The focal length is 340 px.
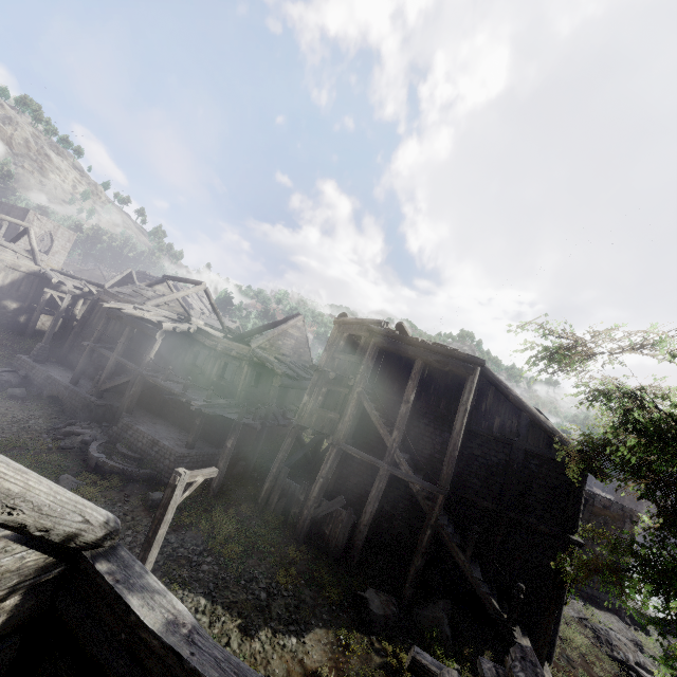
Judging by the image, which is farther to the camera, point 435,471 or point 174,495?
point 435,471

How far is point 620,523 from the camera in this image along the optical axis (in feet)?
68.4

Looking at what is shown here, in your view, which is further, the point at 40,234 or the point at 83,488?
the point at 40,234

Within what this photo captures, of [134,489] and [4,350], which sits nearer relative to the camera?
[134,489]

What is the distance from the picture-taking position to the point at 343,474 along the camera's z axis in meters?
16.7

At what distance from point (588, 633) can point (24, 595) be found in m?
23.8

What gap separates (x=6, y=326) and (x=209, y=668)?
1353 inches

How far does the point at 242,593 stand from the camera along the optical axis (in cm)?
1096

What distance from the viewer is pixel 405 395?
14742mm

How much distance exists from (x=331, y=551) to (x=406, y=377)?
27.6ft

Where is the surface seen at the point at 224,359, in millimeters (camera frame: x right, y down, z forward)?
(-6498, 1179, 19344)

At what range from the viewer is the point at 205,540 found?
40.8 feet

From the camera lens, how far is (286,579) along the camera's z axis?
1183 centimetres

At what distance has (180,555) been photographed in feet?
38.2

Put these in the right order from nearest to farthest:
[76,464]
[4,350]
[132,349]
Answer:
[76,464], [132,349], [4,350]

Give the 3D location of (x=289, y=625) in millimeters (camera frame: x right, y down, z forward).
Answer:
(-1510, 8816, 10391)

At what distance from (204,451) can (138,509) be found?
147 inches

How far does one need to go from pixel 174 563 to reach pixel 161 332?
38.9ft

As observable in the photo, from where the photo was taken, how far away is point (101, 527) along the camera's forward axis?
3.70 meters

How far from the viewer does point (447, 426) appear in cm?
1597

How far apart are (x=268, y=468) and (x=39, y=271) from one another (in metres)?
25.4

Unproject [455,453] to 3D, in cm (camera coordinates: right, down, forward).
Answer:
(469, 460, 1358)

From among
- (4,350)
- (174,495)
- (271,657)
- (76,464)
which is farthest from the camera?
(4,350)
